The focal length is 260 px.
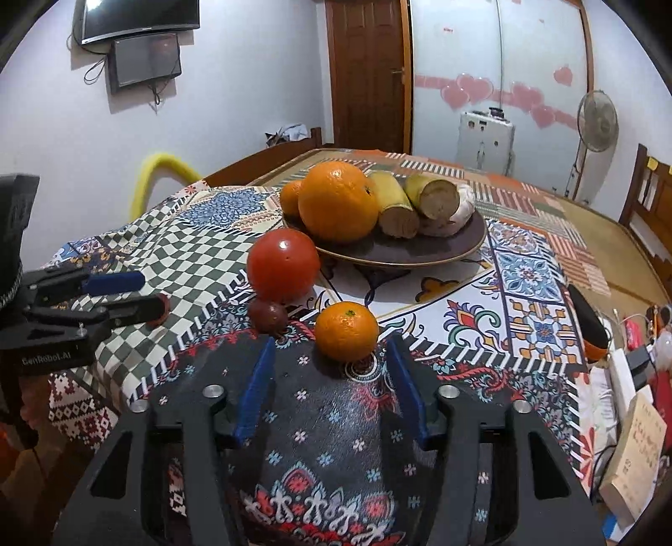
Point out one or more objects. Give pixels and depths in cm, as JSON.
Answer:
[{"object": "dark plate", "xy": [420, 251], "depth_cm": 19.8}, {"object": "dark red small fruit", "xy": [267, 315], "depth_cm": 15.2}, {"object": "red tomato", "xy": [282, 265], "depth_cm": 15.2}]

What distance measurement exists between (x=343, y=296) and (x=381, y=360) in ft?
0.188

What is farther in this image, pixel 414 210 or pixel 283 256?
pixel 414 210

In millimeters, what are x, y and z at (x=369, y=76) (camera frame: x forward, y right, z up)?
(2026, 414, 2059)

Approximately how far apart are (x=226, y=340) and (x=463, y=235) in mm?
209

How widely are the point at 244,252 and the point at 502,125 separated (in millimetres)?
1718

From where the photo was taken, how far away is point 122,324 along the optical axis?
121 mm

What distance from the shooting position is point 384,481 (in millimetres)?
88

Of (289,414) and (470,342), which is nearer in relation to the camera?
(289,414)

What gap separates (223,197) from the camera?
367 millimetres

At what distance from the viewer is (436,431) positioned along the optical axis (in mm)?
61

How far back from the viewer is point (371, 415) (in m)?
0.115

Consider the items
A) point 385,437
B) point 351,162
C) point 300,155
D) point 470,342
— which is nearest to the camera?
point 385,437

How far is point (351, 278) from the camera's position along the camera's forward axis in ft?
0.641

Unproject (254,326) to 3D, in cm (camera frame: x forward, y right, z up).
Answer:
(16.0, -4.7, -3.0)

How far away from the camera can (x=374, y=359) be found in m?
0.139

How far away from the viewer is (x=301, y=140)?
118.7 centimetres

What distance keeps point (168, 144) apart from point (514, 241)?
1.523 metres
